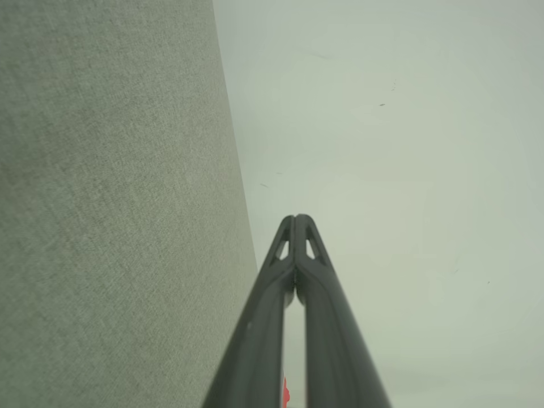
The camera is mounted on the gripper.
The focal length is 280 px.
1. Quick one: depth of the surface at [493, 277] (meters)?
I'd say 0.562 m.
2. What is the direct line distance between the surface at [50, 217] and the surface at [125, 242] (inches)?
My estimate is 2.3 in.
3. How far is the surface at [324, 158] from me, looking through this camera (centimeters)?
I'd estimate 52.6 cm.
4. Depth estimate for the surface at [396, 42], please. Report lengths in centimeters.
43.8 cm or so.
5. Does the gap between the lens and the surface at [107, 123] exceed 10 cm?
Yes
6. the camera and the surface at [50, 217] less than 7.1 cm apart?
No
